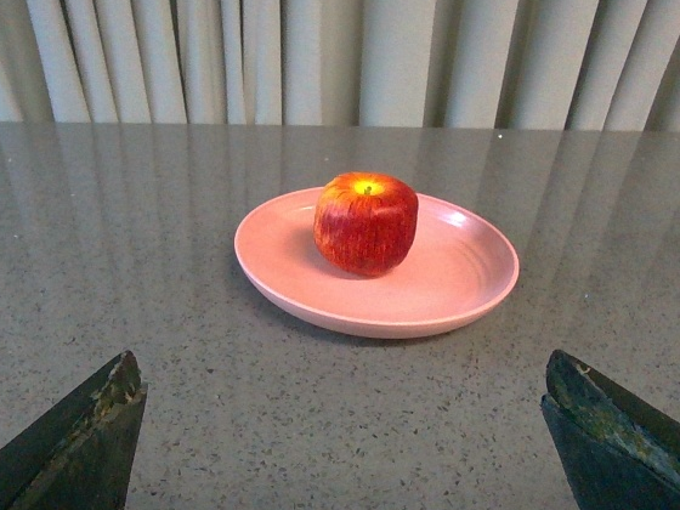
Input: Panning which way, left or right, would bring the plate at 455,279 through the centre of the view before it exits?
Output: right
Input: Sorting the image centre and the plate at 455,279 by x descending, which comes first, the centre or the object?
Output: the object
